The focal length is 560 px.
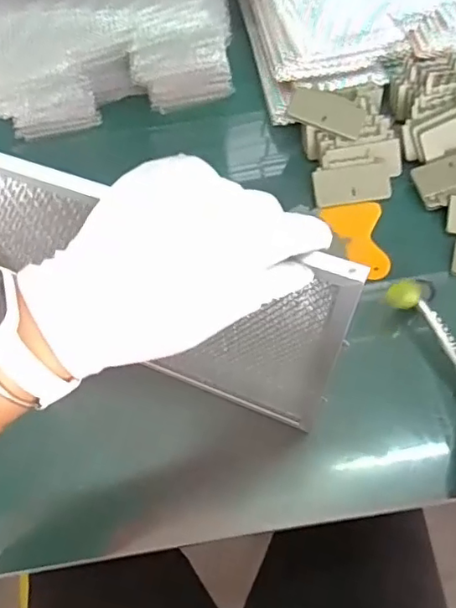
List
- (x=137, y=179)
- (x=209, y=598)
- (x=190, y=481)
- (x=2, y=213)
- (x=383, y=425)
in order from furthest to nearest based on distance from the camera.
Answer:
(x=209, y=598) → (x=383, y=425) → (x=190, y=481) → (x=2, y=213) → (x=137, y=179)

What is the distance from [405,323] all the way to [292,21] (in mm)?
365

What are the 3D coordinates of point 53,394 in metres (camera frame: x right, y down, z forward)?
(-0.088, 0.046, 0.276)

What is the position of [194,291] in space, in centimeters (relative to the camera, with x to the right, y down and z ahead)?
(-1.8, -0.6, 29.2)

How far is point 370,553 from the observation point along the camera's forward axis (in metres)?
0.646

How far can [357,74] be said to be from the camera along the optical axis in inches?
26.96

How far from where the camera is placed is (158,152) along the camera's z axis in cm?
77.9

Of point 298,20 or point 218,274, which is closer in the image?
point 218,274

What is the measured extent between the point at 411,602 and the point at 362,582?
0.190 ft

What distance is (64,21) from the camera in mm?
633

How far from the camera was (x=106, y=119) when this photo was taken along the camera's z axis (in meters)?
0.735

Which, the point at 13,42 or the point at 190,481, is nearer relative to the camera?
the point at 190,481

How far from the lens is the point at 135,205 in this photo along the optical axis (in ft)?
0.959

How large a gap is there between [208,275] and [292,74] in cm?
45.4

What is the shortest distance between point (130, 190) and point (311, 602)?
57.5 centimetres

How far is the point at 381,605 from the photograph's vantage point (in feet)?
2.045

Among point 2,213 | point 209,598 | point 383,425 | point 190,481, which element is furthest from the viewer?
point 209,598

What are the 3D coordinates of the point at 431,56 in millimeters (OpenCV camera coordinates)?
(239, -289, 686)

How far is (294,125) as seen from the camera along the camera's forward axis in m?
0.714

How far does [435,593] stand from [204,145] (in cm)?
64.7

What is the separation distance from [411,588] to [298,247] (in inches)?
20.80

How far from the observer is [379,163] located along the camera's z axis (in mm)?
644

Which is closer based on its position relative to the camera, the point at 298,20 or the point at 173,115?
the point at 298,20
